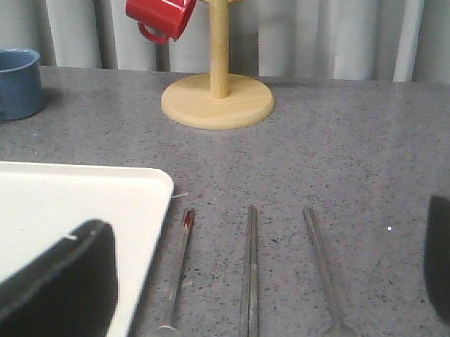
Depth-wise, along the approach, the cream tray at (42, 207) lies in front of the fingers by 29 cm.
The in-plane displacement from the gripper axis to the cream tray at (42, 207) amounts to 21 cm left and 16 cm down.
